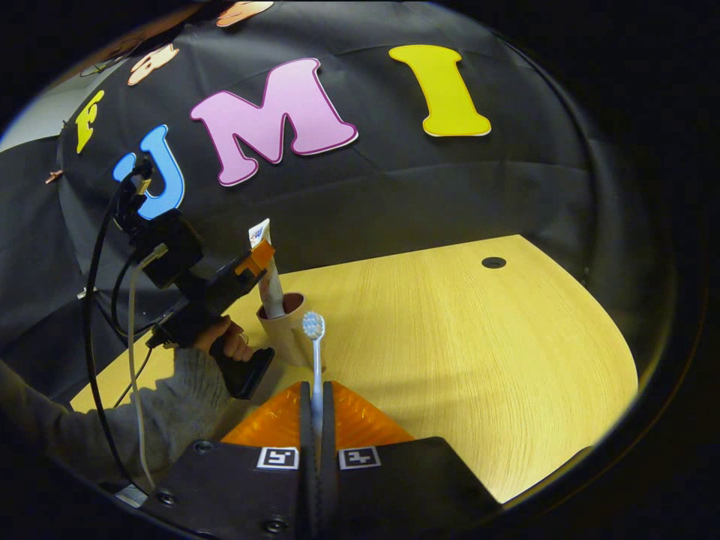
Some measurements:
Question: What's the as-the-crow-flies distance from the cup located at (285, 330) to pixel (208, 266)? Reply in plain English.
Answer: approx 58.5cm

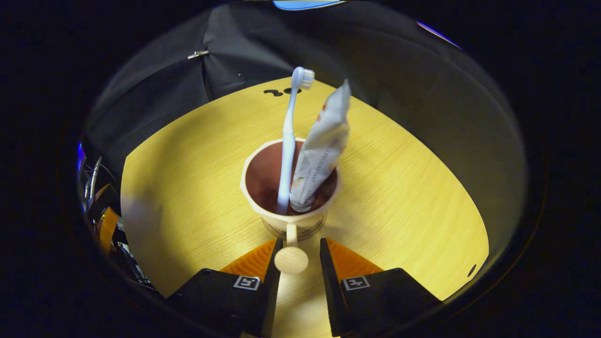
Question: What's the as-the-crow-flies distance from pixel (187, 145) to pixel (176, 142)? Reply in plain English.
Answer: approx 6.4cm

